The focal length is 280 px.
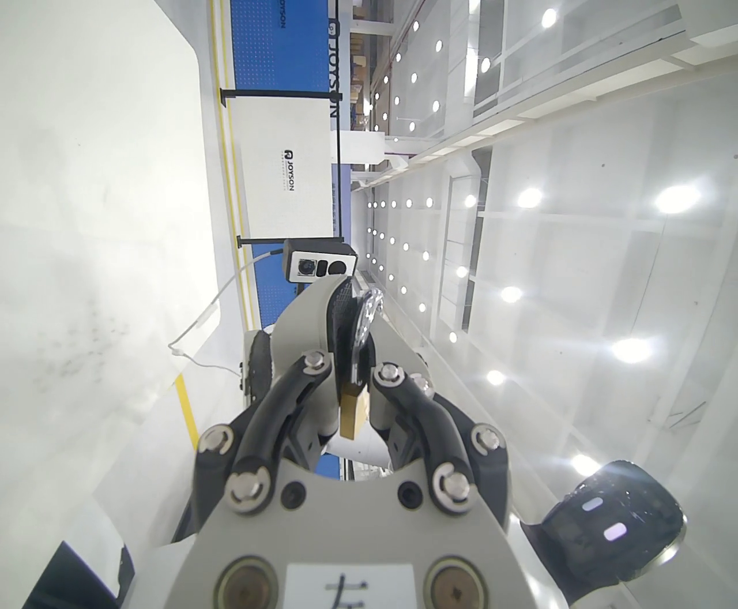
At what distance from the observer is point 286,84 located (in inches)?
101.50

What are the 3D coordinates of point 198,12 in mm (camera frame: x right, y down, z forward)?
(-1242, -2255, 1916)

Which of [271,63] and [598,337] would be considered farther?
[598,337]

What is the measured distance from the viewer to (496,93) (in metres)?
5.699

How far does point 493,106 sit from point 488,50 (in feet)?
3.963

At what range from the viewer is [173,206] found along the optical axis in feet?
1.517

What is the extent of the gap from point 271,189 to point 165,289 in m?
2.825

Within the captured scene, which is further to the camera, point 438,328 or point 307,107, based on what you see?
point 438,328

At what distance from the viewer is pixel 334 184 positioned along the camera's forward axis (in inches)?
118.70

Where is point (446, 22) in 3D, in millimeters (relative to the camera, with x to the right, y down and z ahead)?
(2240, -7167, 6513)

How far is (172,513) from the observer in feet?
5.456

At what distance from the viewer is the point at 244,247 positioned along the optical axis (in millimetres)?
3107

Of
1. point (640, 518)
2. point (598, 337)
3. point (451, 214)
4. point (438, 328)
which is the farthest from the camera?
point (438, 328)

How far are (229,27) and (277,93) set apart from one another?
2.240 ft

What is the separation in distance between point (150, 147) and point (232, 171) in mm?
2881

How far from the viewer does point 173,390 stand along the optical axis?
5.775 ft

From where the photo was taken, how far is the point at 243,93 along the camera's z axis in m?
2.566

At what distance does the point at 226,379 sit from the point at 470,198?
7052 millimetres

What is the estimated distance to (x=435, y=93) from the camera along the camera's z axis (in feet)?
24.815

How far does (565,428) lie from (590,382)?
1199 millimetres

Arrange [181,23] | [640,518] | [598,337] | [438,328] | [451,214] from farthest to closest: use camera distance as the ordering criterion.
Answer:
[438,328] → [451,214] → [598,337] → [181,23] → [640,518]

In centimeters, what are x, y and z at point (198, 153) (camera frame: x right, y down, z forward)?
(-32.9, -30.9, 54.8)

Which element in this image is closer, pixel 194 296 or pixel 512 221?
pixel 194 296
